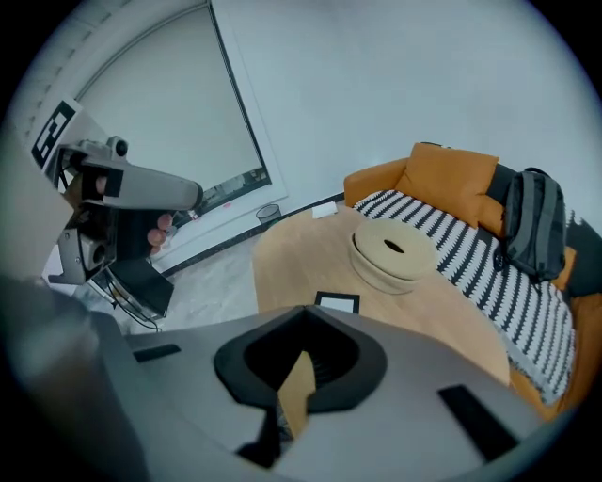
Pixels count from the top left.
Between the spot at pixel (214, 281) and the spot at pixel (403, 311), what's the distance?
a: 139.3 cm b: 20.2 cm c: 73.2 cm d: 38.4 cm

a: 139.3 cm

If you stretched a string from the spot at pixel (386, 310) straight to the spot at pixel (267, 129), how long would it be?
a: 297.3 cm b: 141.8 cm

b: 141.8 cm

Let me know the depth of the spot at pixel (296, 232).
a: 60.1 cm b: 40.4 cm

a: 60.1 cm

